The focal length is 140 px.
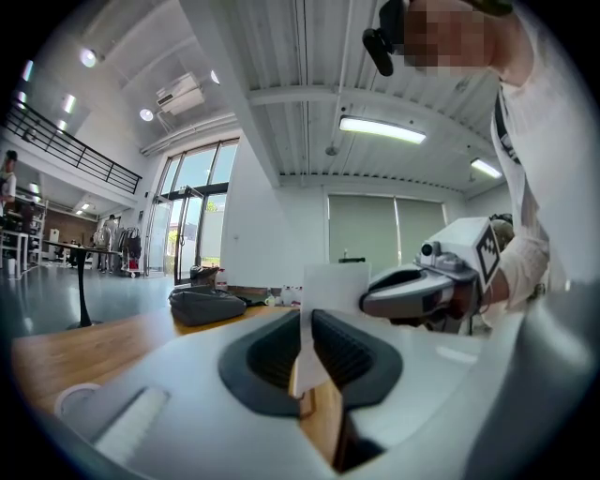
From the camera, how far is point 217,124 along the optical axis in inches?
119.50

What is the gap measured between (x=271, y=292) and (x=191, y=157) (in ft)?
16.718

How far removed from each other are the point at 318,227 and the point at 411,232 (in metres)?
2.261

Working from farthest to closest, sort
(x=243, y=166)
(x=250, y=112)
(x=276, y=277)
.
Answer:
(x=243, y=166), (x=276, y=277), (x=250, y=112)

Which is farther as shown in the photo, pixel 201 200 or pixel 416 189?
pixel 201 200

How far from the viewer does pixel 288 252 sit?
2.839 m

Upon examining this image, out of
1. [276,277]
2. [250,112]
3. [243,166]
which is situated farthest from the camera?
[243,166]

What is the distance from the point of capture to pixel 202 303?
0.479m

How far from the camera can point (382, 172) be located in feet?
8.705

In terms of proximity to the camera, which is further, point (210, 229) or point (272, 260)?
point (210, 229)

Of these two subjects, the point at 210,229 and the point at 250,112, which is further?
the point at 210,229

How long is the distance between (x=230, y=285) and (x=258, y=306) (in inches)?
95.20

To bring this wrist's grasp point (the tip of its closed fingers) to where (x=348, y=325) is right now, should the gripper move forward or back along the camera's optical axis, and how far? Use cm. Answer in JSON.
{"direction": "back", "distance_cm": 3.2}

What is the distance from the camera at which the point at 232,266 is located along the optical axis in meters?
2.834

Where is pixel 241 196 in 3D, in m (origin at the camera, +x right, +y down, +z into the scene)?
(-1.390, -0.991, 3.031)

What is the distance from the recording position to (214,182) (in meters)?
3.412

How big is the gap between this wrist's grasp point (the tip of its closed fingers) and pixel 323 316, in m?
0.017

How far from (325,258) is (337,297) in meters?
2.738

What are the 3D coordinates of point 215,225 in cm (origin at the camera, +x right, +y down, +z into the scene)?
(-222.1, -35.8, 328.4)

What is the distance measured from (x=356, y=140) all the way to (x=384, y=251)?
2.305 metres

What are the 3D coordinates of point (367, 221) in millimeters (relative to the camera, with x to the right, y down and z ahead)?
(1463, -393, 2956)

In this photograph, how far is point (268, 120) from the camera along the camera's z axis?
5.244 feet

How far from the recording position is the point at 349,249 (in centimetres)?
289.8

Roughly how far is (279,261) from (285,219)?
86.4cm

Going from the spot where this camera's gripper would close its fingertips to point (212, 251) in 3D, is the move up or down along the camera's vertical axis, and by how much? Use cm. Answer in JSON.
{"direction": "down", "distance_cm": 25.5}

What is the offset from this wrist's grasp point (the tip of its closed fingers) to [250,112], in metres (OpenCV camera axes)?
(-0.580, -1.483, 1.102)

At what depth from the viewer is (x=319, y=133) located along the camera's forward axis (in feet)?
5.966
